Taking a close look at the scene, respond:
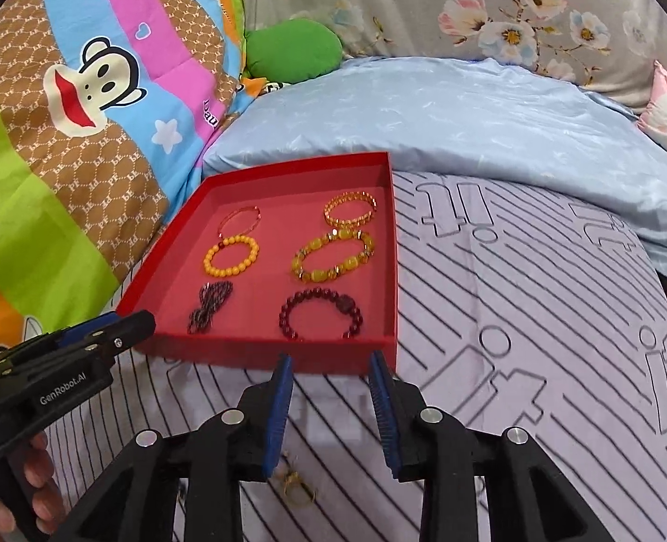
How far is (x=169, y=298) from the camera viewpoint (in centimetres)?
27.8

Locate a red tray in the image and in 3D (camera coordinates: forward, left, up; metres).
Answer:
(253, 346), at (0.171, 0.049, -0.046)

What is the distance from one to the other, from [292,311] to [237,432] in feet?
0.554

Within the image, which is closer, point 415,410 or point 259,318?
point 415,410

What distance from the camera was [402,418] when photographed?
0.250 ft

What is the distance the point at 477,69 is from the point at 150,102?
0.911 metres

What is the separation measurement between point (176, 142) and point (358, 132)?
0.299 meters

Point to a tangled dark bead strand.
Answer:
(209, 306)

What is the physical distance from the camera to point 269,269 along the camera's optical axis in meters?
0.278

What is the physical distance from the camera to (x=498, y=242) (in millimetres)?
251

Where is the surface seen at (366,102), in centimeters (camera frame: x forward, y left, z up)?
(50.9, -6.6, 33.7)

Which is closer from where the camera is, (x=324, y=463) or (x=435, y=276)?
(x=324, y=463)

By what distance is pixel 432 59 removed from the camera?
2.527 feet

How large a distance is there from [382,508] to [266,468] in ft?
0.387

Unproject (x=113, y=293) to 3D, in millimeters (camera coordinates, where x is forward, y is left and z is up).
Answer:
(312, 298, -25)

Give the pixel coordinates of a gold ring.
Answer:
(298, 484)

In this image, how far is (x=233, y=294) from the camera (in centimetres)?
26.3

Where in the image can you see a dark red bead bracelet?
(322, 315)

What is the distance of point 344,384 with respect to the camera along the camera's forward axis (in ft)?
0.616

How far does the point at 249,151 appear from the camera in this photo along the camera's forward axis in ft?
1.408

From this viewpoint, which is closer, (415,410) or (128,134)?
(415,410)
